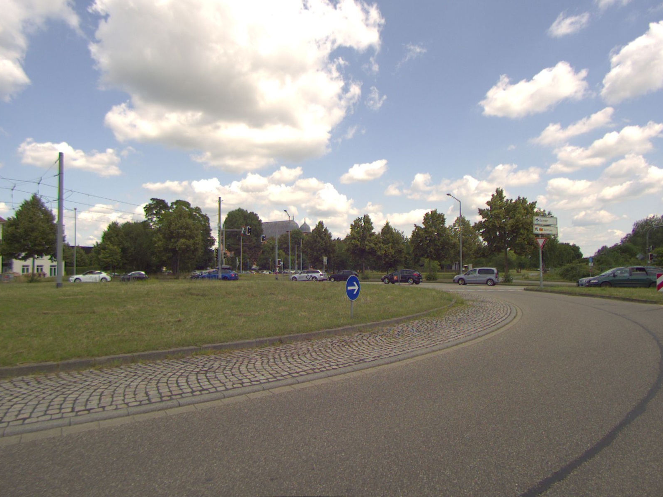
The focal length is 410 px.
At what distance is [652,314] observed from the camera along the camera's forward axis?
482 inches

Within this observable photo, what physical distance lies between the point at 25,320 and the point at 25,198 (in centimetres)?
6052

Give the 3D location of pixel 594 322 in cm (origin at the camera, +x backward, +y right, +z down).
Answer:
(-1054, 654, 178)

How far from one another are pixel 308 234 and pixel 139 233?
31.1m

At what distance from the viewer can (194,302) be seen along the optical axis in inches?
458

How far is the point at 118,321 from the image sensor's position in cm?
797

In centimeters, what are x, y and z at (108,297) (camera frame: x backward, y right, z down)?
(-1296, -730, 153)

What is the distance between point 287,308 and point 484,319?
4.92 metres

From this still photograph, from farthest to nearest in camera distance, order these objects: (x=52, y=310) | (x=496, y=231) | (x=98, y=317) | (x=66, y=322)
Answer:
1. (x=496, y=231)
2. (x=52, y=310)
3. (x=98, y=317)
4. (x=66, y=322)

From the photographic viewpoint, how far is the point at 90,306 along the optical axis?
10248 mm

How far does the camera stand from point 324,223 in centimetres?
7282

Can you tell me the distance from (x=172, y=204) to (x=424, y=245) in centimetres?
4256

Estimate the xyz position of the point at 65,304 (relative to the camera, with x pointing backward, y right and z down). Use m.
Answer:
(-10.58, -7.16, 1.45)

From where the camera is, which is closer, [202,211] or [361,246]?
[361,246]

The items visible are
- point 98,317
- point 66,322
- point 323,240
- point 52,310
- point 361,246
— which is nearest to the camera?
point 66,322

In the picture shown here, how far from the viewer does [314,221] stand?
71.7 meters

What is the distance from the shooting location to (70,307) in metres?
10.2

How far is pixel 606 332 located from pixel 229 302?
9276mm

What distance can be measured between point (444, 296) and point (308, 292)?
16.5 feet

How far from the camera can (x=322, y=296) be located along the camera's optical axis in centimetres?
1414

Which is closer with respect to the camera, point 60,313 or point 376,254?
point 60,313

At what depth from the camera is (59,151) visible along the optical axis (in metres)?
25.8

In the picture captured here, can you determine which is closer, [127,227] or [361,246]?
[361,246]
